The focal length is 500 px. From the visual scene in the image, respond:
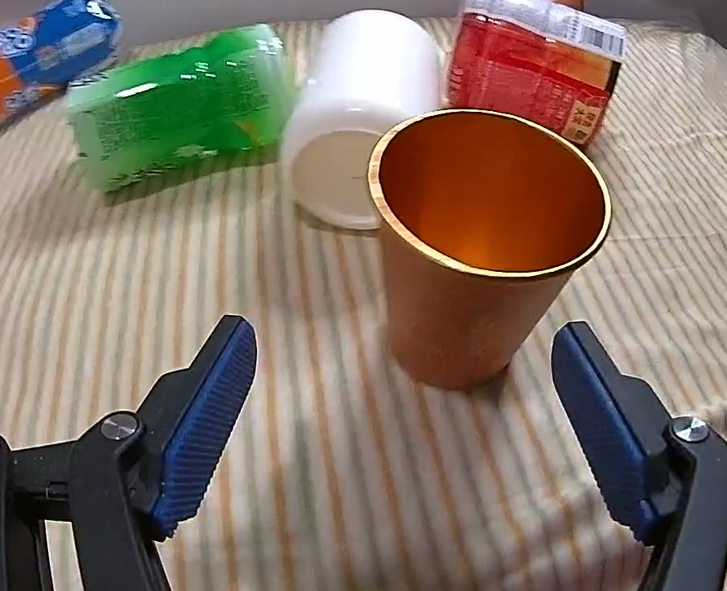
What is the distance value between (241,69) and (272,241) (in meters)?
0.08

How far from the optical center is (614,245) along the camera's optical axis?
0.771ft

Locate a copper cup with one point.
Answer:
(480, 269)

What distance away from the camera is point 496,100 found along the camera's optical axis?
25.7 centimetres

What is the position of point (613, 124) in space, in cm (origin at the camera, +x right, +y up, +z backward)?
(17.1, 11.2, -29.9)

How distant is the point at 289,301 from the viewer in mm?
211

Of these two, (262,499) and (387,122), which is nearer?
(262,499)

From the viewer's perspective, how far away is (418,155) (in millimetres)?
159

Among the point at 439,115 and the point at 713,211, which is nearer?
the point at 439,115

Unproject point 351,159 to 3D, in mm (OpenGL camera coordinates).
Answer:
(-5, 55, -199)

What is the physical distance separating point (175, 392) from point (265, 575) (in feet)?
0.30

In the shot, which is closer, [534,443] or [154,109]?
[534,443]

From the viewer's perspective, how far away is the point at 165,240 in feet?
0.74

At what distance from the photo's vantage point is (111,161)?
0.714 feet

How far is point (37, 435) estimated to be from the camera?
165mm

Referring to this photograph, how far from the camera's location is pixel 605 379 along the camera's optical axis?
90mm

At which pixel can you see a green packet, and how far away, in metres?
[178, 114], 0.219 metres

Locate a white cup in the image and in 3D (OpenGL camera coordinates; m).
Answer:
(361, 106), at (-0.001, 0.073, -0.185)

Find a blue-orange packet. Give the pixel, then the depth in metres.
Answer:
(43,61), 0.264 metres

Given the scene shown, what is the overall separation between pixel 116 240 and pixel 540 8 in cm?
25.5

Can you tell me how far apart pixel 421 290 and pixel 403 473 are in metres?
0.07

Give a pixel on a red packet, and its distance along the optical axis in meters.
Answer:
(533, 69), 0.236 meters
